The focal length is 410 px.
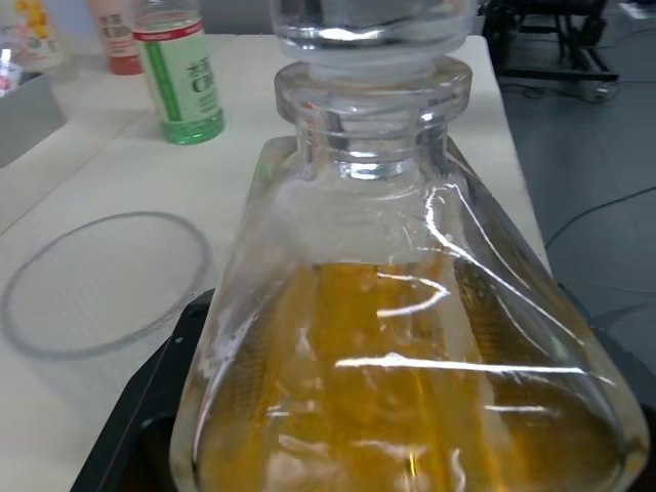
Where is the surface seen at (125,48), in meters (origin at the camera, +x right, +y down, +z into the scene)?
(-0.264, -0.261, 0.526)

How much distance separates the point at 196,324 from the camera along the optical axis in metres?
0.068

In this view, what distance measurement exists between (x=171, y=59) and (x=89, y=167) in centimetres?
12.7

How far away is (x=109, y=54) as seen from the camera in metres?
0.532

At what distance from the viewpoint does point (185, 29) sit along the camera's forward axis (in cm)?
34.0

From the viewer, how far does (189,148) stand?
392mm

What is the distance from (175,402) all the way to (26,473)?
18.3cm

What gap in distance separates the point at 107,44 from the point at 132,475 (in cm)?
61.5

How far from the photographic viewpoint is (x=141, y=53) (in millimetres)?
350

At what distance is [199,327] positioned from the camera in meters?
0.068

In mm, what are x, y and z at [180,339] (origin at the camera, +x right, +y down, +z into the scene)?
(-24, 15, 66)

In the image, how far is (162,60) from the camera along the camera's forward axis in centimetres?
34.7

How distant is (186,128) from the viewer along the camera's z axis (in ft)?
1.267

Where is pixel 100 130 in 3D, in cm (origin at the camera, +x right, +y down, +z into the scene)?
(-24.1, -12.4, 42.9)

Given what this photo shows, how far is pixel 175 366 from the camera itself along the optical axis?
0.062m
